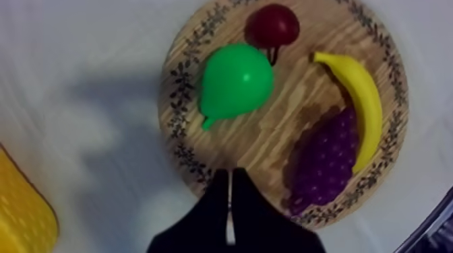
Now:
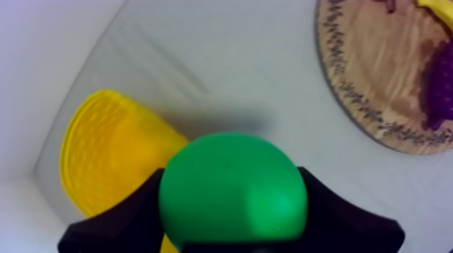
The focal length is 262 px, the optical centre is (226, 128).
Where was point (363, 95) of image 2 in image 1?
[205, 165]
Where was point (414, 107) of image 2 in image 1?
[276, 181]
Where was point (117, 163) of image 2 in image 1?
out of view
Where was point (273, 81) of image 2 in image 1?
[105, 133]
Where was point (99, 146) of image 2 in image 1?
out of view
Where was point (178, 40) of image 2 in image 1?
[23, 69]
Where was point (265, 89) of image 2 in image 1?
[97, 140]
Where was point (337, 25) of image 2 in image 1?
[187, 76]
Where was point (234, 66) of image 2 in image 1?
[68, 108]
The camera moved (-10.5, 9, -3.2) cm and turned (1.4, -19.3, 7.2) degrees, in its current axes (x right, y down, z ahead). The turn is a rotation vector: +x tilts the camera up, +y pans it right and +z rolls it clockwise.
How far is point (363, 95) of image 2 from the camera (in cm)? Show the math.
In image 1: (205, 165)
Lens distortion: too large to triangulate
Depth by eye ≈ 31.7 cm
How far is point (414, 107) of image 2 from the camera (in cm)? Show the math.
In image 1: (276, 181)
Lens distortion: too large to triangulate
Depth by eye ≈ 30.5 cm
